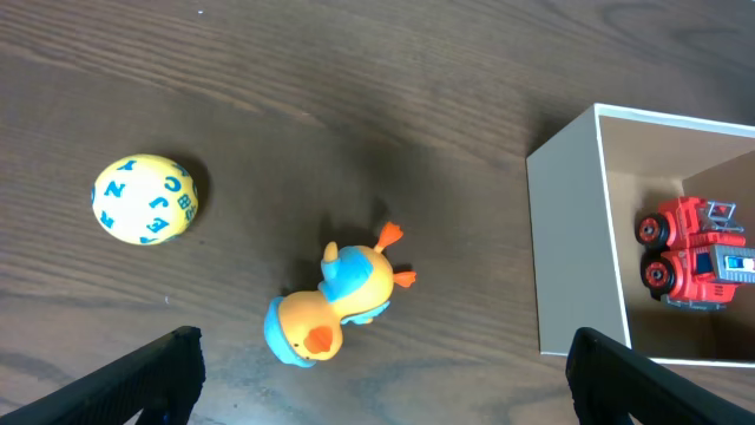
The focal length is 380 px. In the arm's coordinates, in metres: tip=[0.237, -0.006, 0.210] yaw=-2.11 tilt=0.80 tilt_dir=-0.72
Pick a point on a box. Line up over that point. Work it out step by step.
Box: at (630, 158)
Spot straight below the gripper: (331, 344)
Error right in the image ≈ 0.277 m
Error up in the image ≈ 0.170 m
Image right, in the arm's axes = (cos(yaw), sin(yaw)) = (cos(-2.11), sin(-2.11)) = (-0.513, -0.858)
Image up, in the arm's axes = (-sin(yaw), cos(yaw)) = (0.858, -0.513)
Move = error right * image right + error up * image up = 0.277 * (-0.513, -0.858) + 0.170 * (0.858, -0.513) = (0.004, -0.325) m
Target = tip + move = (0.237, -0.006) + (0.004, -0.325) = (0.241, -0.331) m
Distance to move = sqrt(0.004^2 + (-0.325)^2) = 0.325 m
Lined up already (within 0.02 m)? 0.325 >= 0.02, so no
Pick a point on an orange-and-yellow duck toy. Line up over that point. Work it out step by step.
Orange-and-yellow duck toy: at (308, 314)
Spot straight below the gripper: (331, 344)
Error right in the image ≈ -0.017 m
Error up in the image ≈ 0.019 m
Image right, in the arm's axes = (cos(yaw), sin(yaw)) = (cos(-2.11), sin(-2.11)) = (-0.513, -0.858)
Image up, in the arm's axes = (-sin(yaw), cos(yaw)) = (0.858, -0.513)
Move = error right * image right + error up * image up = -0.017 * (-0.513, -0.858) + 0.019 * (0.858, -0.513) = (0.025, 0.005) m
Target = tip + move = (0.237, -0.006) + (0.025, 0.005) = (0.262, -0.001) m
Distance to move = sqrt(0.025^2 + 0.005^2) = 0.025 m
Lined up already (within 0.02 m)? 0.025 >= 0.02, so no
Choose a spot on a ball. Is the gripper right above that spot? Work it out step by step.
Ball: at (145, 204)
Spot straight below the gripper: (331, 344)
Error right in the image ≈ -0.128 m
Error up in the image ≈ 0.085 m
Image right, in the arm's axes = (cos(yaw), sin(yaw)) = (cos(-2.11), sin(-2.11)) = (-0.513, -0.858)
Image up, in the arm's axes = (-sin(yaw), cos(yaw)) = (0.858, -0.513)
Move = error right * image right + error up * image up = -0.128 * (-0.513, -0.858) + 0.085 * (0.858, -0.513) = (0.139, 0.066) m
Target = tip + move = (0.237, -0.006) + (0.139, 0.066) = (0.376, 0.060) m
Distance to move = sqrt(0.139^2 + 0.066^2) = 0.154 m
Lined up (within 0.02 m)? 0.154 >= 0.02, so no
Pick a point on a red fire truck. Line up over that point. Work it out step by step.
Red fire truck: at (693, 273)
Spot straight below the gripper: (331, 344)
Error right in the image ≈ 0.304 m
Error up in the image ≈ 0.059 m
Image right, in the arm's axes = (cos(yaw), sin(yaw)) = (cos(-2.11), sin(-2.11)) = (-0.513, -0.858)
Image up, in the arm's axes = (-sin(yaw), cos(yaw)) = (0.858, -0.513)
Move = error right * image right + error up * image up = 0.304 * (-0.513, -0.858) + 0.059 * (0.858, -0.513) = (-0.105, -0.291) m
Target = tip + move = (0.237, -0.006) + (-0.105, -0.291) = (0.132, -0.297) m
Distance to move = sqrt((-0.105)^2 + (-0.291)^2) = 0.309 m
Lined up already (within 0.02 m)? 0.309 >= 0.02, so no
